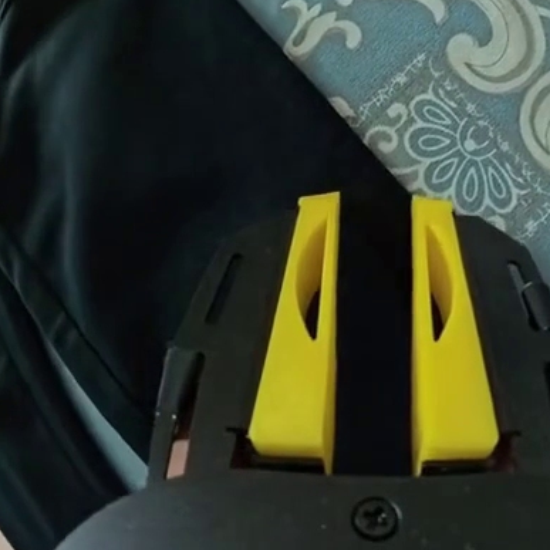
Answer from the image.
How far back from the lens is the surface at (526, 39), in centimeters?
15.9
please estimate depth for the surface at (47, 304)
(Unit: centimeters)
26.1
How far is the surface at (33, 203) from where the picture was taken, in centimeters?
26.4
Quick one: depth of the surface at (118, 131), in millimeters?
239
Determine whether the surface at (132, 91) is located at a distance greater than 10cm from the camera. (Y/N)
Y
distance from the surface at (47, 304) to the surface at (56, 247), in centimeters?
3.8
